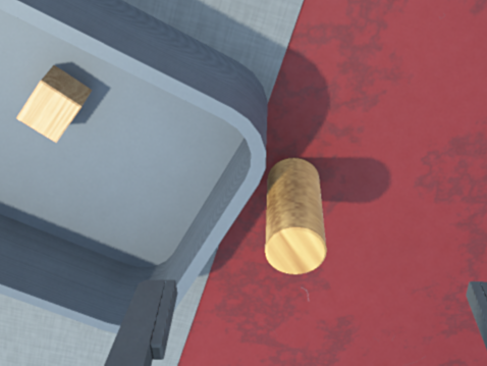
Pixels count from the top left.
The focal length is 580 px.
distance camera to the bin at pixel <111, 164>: 352mm
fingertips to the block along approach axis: 183mm
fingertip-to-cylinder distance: 175mm
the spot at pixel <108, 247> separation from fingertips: 288mm
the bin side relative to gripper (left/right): left
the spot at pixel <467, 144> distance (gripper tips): 248mm
